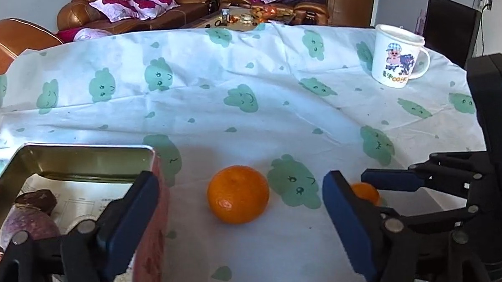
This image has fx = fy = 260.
- How much is the width of the bright orange mandarin at (237, 193), in cm? Number only.
= 4.6
- Please compute the straight-line distance between the white cartoon-printed mug at (398, 52) and the bright orange mandarin at (237, 193). (Unit: cm) Number only.
= 36.7
- Depth reading at the bright orange mandarin at (237, 193), in cm? Number only.
= 17.3
